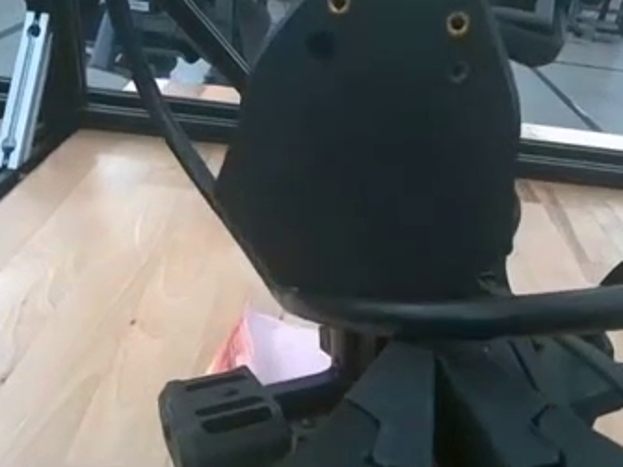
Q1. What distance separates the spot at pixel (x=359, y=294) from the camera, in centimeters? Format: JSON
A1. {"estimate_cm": 12.6}

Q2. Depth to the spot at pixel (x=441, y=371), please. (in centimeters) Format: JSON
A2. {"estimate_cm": 8.5}

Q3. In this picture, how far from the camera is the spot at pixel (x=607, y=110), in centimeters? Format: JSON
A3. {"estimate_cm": 340.6}

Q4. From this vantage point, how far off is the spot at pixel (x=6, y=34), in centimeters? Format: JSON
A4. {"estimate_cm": 341.9}

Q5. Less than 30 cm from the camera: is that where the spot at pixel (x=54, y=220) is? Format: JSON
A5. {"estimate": false}

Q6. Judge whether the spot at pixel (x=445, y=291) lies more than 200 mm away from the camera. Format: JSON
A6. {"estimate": false}

